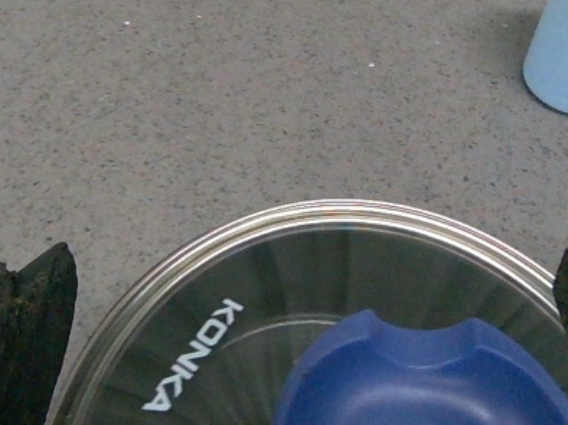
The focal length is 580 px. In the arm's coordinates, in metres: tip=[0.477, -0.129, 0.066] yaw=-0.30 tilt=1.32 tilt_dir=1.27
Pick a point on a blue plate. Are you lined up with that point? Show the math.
Blue plate: at (389, 411)
Where the gripper would land if it went straight down: (306, 334)
Gap right in the picture ≈ 0.016 m
Gap up in the picture ≈ -0.013 m
Picture right, in the arm's axes = (cos(yaw), sin(yaw)) = (cos(-0.30), sin(-0.30)) = (0.955, -0.296)
Picture up, in the arm's axes = (-sin(yaw), cos(yaw)) = (0.296, 0.955)
Move = gap right × picture right + gap up × picture up = 0.016 × (0.955, -0.296) + (-0.013) × (0.296, 0.955) = (0.011, -0.017) m
New position = tip + move = (0.477, -0.129) + (0.011, -0.017) = (0.488, -0.146) m
Distance to move = √(0.011² + (-0.017)²) = 0.02025 m
Lined up (within 0.02 m)? 0.02025 ≥ 0.02, so no
